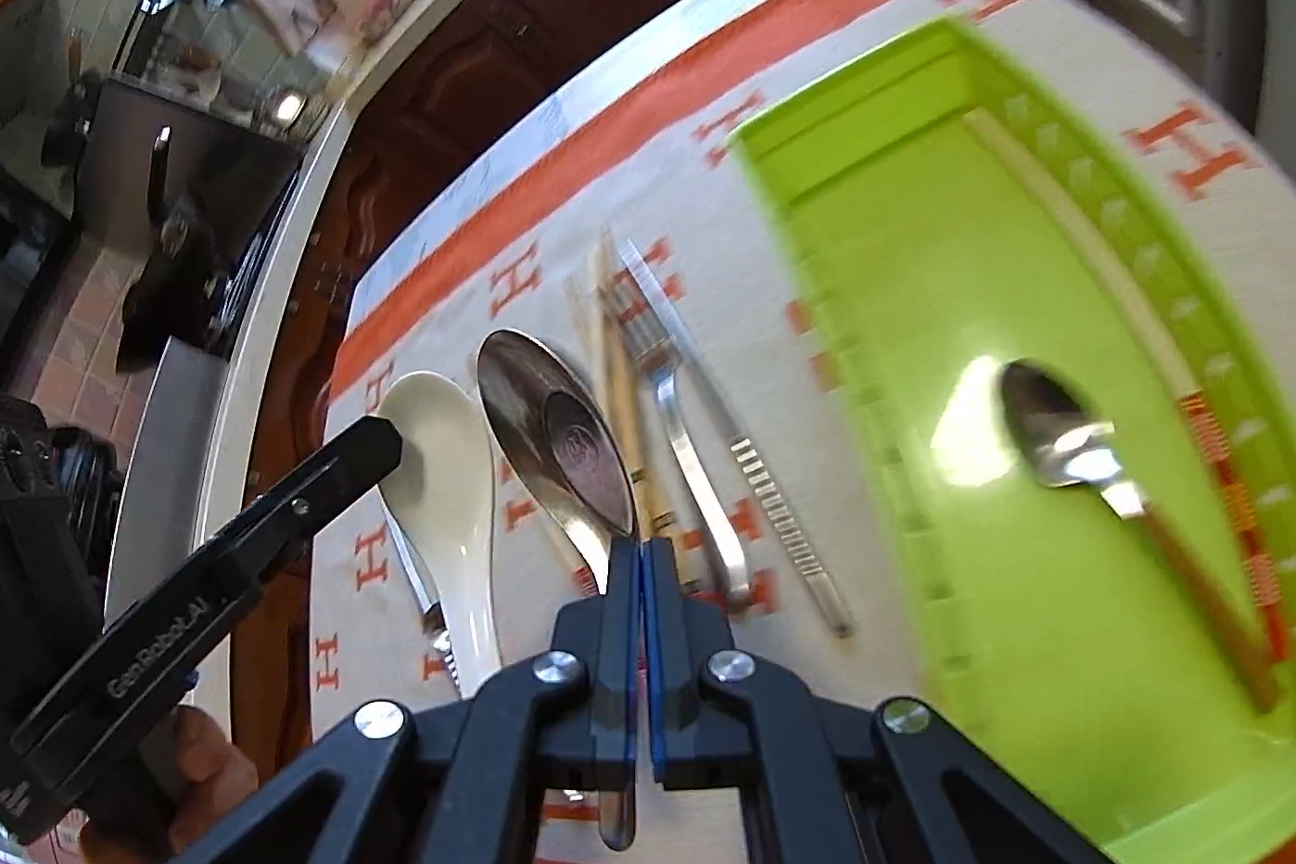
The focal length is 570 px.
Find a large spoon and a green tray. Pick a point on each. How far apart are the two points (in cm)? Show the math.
Large spoon: pixel (550, 429), depth ≈ 13.5 cm
Green tray: pixel (1064, 647), depth ≈ 11.9 cm
Gap in the image plane ≈ 16.0 cm
Depth gap = 13.5 − 11.9 = 1.6 cm
Distance = √(gap in the image plane² + depth gap²) = √(16.0² + 1.6²) = 16.1 cm
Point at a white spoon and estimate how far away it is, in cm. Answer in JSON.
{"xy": [441, 492], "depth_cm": 17.2}
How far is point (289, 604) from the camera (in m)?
0.470
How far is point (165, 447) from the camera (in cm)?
44.6
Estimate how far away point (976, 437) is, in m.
0.160
